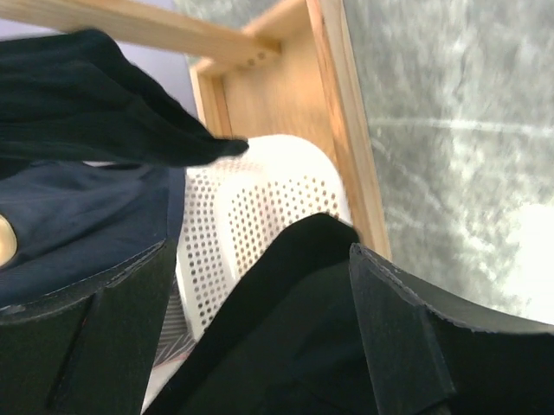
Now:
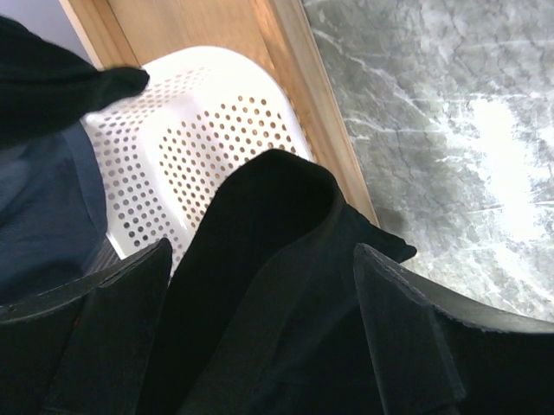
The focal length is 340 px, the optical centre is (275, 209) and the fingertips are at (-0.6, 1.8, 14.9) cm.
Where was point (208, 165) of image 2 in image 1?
[266, 223]
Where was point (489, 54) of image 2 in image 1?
[501, 181]
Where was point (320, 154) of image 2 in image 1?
[360, 230]
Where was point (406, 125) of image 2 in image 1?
[432, 222]
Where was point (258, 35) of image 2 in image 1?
[329, 135]
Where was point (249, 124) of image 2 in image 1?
[307, 198]
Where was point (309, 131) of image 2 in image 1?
[354, 211]
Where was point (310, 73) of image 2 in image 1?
[363, 169]
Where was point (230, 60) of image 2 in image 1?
[307, 149]
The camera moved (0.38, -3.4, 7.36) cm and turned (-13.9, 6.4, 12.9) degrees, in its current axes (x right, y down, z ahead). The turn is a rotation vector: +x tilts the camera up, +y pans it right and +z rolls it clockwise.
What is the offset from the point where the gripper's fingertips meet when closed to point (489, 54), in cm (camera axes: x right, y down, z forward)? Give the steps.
Match in image 1: (501, 181)
Lens distortion: small
With the camera's turn undone = (501, 181) rotated by (13.9, -6.4, -12.9) degrees = (442, 53)
Parallax in x = 442 - 489 = -47 px
Pixels from centre = 442 - 275 = 167 px
Depth = (focal length * move right - pixels from centre * move ahead) / parallax = (340 * 0.38 - 167 * 7.36) / (-47) = (129.2 - 1229.12) / (-47) = -1099.92 / (-47) = 23.4 cm
Right of the camera ≈ 14.9 cm
Down from the camera ≈ -10.8 cm
Offset = (right, down, depth) - fingertips = (14.9, -10.8, 23.4) - (-0.6, 1.8, 14.9) = (15.5, -12.6, 8.5) cm
Between the fingers? no
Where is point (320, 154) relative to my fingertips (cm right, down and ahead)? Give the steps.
Match in image 1: (360, 230)
Lens distortion: small
With the camera's turn undone = (360, 230) rotated by (13.9, -6.4, -12.9) degrees = (315, 132)
Parallax in y = 132 - 154 = -22 px
Pixels from centre = 132 - 209 = -77 px
Depth = (focal length * move down - pixels from centre * move ahead) / parallax = (340 * (-3.4) - (-77) * 7.36) / (-22) = (-1156 - (-566.72)) / (-22) = -589.28 / (-22) = 26.8 cm
Right of the camera = (x - centre x) * depth / focal length = (320 - 275) * 26.8 / 340 = 3.5 cm
Down from the camera = (y - centre y) * depth / focal length = (154 - 209) * 26.8 / 340 = -4.3 cm
Offset = (right, down, depth) - fingertips = (3.5, -4.3, 26.8) - (-0.6, 1.8, 14.9) = (4.1, -6.1, 11.9) cm
Between the fingers? no
